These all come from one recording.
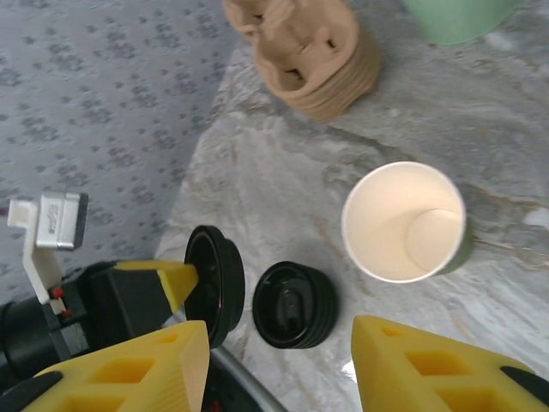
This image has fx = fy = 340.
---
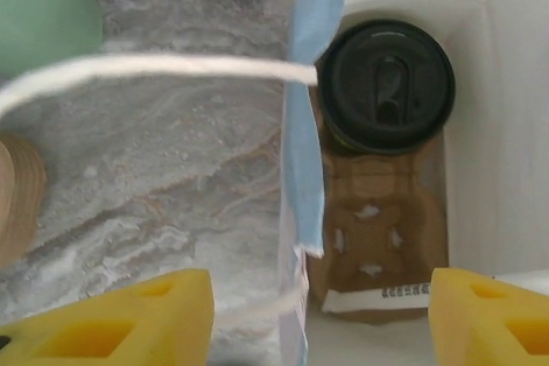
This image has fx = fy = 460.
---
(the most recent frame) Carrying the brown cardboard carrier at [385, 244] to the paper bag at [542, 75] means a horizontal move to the right in the frame.
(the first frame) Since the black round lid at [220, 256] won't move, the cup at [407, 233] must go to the left in the image to meet it.
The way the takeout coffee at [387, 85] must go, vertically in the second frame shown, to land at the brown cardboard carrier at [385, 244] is down.
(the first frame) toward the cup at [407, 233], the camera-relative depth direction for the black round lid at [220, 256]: farther
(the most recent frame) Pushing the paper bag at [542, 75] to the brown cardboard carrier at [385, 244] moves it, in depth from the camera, farther
